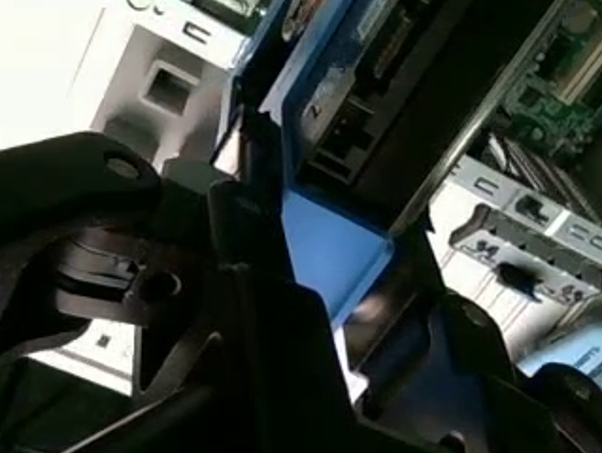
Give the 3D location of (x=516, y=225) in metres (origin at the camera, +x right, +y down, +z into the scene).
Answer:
(0.118, 0.000, 0.415)

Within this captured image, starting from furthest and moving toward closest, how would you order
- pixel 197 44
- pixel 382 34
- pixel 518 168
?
pixel 518 168 > pixel 197 44 > pixel 382 34

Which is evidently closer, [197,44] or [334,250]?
[334,250]

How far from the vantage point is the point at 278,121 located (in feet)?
0.51

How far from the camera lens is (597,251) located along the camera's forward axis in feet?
1.22

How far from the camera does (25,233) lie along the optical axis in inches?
3.45

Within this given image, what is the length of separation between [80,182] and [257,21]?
23.9cm

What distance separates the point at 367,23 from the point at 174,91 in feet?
1.14

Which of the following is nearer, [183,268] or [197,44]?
[183,268]

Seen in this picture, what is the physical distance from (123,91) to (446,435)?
1.411 ft

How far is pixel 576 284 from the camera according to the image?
42.7 cm

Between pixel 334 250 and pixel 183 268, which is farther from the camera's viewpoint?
pixel 334 250

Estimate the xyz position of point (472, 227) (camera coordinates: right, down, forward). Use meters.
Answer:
(0.093, 0.001, 0.410)

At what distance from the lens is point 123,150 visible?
0.11 meters

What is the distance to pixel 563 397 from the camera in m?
0.12

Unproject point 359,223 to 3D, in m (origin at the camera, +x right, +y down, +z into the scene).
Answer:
(0.011, 0.000, 0.138)

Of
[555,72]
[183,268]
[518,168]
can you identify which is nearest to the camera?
[183,268]

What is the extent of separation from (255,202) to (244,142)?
2.8cm

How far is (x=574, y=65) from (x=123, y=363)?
41.1 cm

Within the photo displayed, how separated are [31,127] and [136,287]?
0.43m

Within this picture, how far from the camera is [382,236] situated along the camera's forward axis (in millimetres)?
138

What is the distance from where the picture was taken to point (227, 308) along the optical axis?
9.2 cm

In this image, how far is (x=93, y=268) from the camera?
107 mm
